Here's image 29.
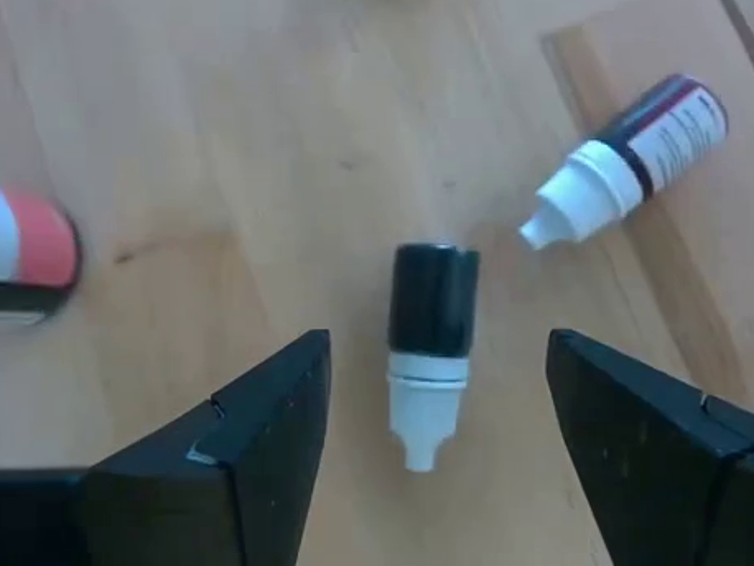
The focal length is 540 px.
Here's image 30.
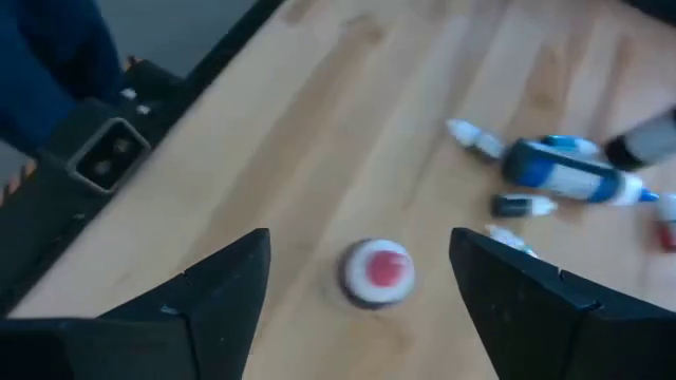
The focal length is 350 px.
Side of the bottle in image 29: right.
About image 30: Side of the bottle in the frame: right.
